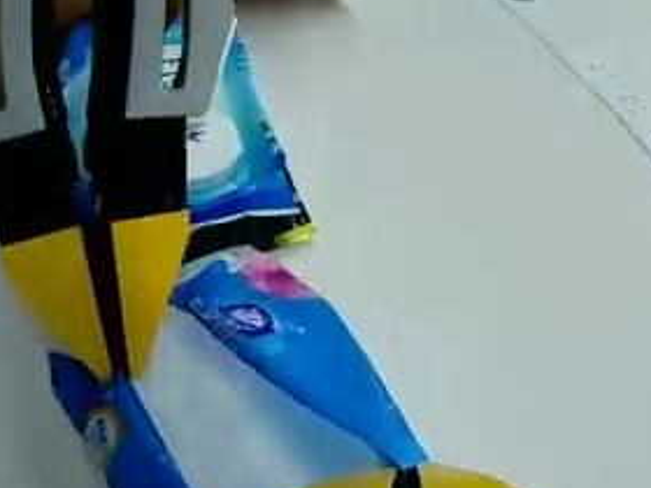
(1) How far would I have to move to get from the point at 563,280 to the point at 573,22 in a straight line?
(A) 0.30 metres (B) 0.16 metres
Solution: (A) 0.30 metres
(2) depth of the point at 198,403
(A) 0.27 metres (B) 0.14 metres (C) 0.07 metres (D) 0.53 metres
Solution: (B) 0.14 metres
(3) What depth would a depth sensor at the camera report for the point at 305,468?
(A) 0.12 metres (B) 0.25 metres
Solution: (A) 0.12 metres
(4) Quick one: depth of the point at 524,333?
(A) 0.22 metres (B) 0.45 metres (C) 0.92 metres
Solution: (A) 0.22 metres
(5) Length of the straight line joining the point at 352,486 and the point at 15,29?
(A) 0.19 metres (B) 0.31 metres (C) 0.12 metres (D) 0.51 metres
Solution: (C) 0.12 metres
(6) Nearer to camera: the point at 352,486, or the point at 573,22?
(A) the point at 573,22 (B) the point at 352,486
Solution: (B) the point at 352,486
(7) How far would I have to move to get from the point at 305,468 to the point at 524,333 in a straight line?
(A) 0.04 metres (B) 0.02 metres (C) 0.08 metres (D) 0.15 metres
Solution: (D) 0.15 metres
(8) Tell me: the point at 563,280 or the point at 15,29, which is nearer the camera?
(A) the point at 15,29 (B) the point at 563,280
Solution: (A) the point at 15,29
